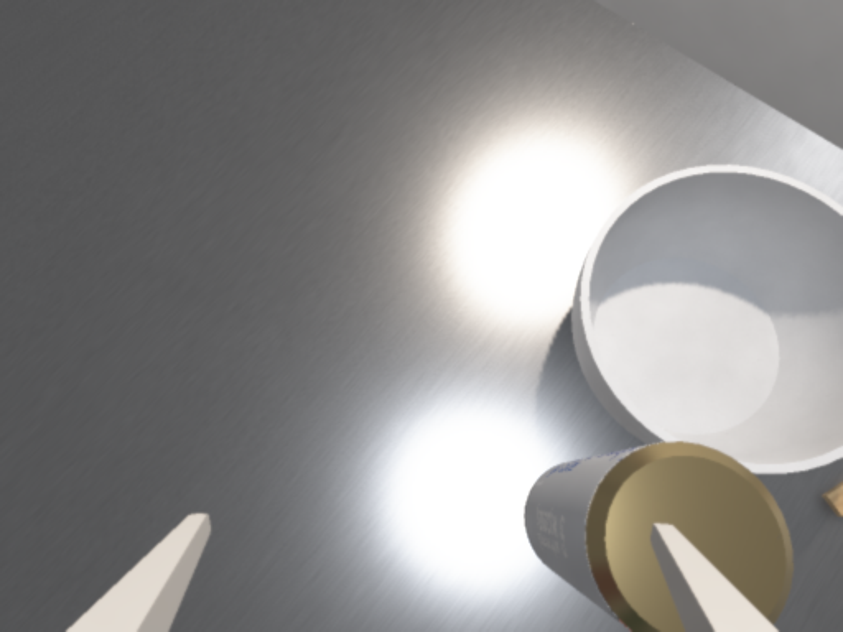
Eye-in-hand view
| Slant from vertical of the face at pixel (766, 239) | 18° |
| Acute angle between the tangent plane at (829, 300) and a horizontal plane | 75° |
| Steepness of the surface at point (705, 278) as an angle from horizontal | 0° |
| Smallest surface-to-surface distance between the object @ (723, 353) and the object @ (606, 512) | 1.2 centimetres |
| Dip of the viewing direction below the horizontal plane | 73° |
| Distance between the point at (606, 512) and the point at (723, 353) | 17.9 centimetres |
